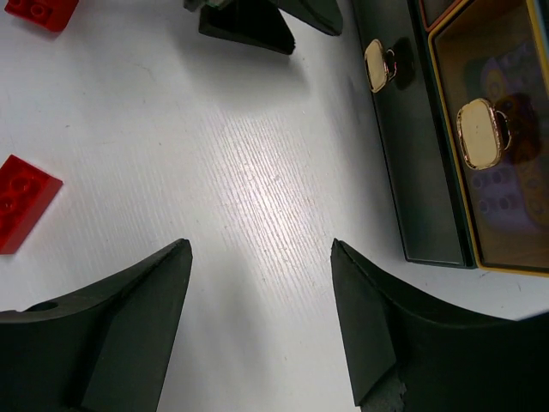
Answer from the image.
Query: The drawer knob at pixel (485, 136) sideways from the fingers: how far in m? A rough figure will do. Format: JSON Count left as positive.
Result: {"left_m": -0.12}
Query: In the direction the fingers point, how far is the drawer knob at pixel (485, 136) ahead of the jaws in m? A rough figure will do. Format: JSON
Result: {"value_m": 0.06}
